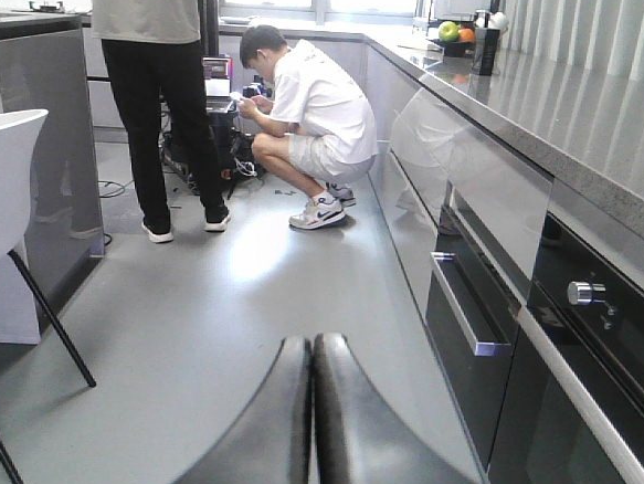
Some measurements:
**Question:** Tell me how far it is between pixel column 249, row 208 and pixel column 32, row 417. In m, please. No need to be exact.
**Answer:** The distance from pixel column 249, row 208 to pixel column 32, row 417 is 1.6 metres.

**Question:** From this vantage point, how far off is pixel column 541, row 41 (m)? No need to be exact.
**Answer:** From the lens, pixel column 541, row 41 is about 2.4 metres away.

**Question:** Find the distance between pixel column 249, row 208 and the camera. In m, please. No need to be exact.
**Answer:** Along the camera's viewing axis, pixel column 249, row 208 is 2.9 metres out.

